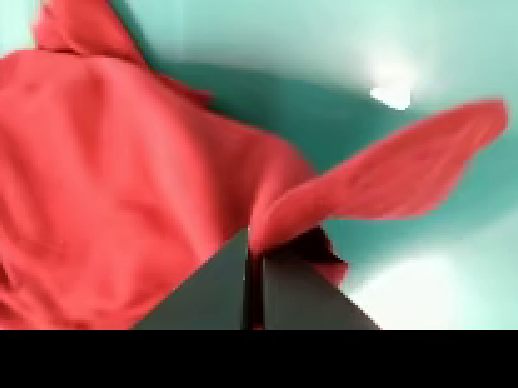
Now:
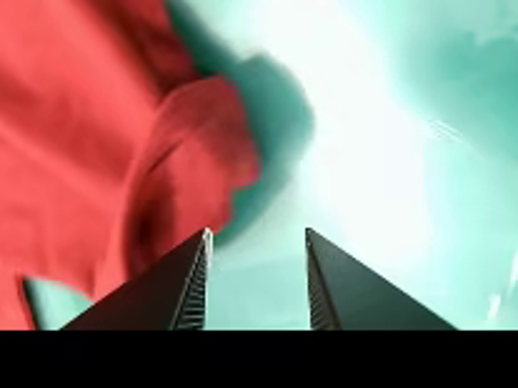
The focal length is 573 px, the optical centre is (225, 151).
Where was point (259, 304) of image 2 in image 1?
out of view
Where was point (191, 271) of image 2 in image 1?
on the gripper
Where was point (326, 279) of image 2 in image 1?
on the gripper
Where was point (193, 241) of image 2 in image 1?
on the gripper
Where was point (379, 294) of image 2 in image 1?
on the gripper
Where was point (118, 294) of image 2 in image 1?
on the gripper
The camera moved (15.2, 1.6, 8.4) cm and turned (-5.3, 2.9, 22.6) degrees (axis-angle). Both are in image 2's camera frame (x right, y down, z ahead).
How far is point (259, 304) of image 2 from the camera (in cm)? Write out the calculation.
Match in image 1: out of view, so can't triangulate
Estimated depth ≈ 28.6 cm
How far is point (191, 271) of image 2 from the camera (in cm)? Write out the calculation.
Match in image 1: it moves with the camera, so can't triangulate
Estimated depth ≈ 13.9 cm
